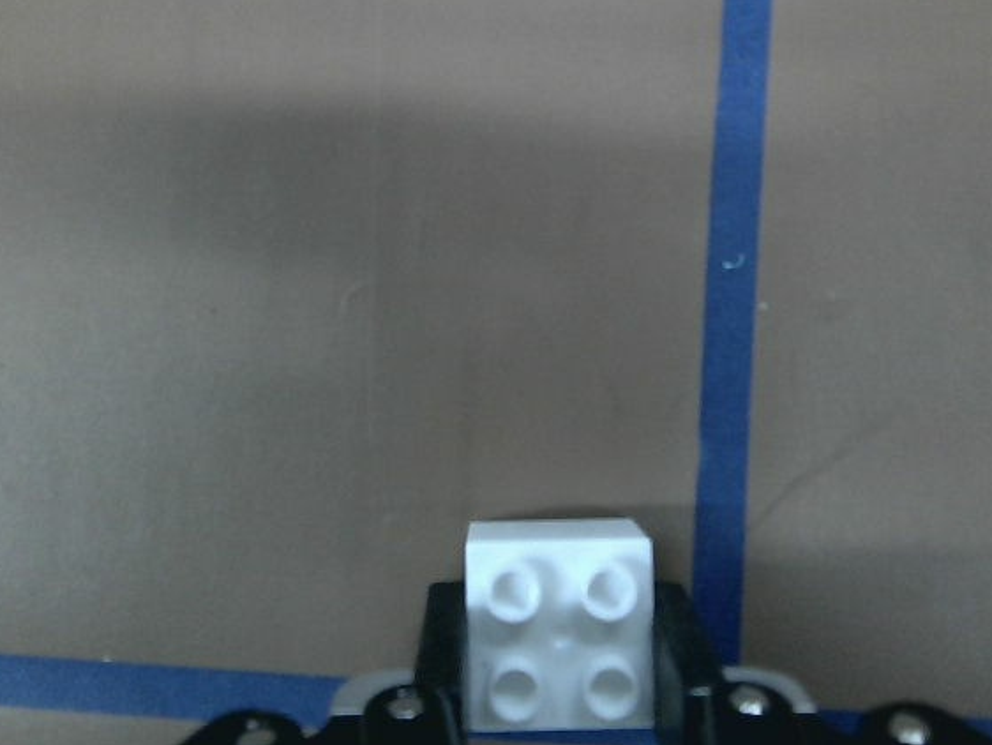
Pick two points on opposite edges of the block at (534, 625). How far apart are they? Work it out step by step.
Real span ~ 3.3 cm
Edge pixels: (468, 625), (650, 625)
Span in pixels = 650 - 468 = 182 px
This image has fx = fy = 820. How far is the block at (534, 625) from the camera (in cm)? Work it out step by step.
Distance from the camera = focal length * real span / span in pixels = 820 * 3.3 / 182 = 14.9 cm
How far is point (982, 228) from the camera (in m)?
0.173
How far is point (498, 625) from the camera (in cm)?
14.7
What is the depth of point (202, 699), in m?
0.166
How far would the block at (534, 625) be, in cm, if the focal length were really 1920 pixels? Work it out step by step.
Distance from the camera = focal length * real span / span in pixels = 1920 * 3.3 / 182 = 34.8 cm
